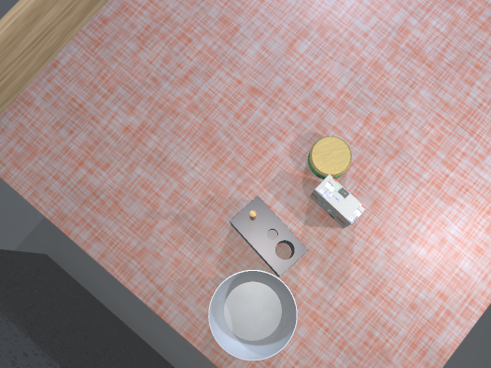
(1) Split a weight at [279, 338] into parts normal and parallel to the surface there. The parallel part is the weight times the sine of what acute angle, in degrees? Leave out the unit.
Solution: 74
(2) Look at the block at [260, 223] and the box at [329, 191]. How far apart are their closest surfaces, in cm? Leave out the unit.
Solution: 8.6
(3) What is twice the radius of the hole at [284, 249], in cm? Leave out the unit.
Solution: 3.7
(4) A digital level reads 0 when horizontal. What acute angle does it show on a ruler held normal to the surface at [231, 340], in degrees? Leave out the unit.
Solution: 20
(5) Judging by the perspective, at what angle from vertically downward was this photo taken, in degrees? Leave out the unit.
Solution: 13
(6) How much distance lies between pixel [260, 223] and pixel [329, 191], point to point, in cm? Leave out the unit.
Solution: 14.3
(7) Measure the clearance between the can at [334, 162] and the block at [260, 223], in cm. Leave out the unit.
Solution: 12.4
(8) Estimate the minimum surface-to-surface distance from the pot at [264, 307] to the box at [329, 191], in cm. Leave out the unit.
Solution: 16.7
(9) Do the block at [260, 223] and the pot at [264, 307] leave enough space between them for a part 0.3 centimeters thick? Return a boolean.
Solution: True
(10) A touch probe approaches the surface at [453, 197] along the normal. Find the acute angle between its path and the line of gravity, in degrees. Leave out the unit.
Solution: 0
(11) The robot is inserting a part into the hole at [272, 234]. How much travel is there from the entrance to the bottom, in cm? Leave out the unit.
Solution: 1.5
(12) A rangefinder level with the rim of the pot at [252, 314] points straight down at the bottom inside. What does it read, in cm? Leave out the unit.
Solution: 7.9
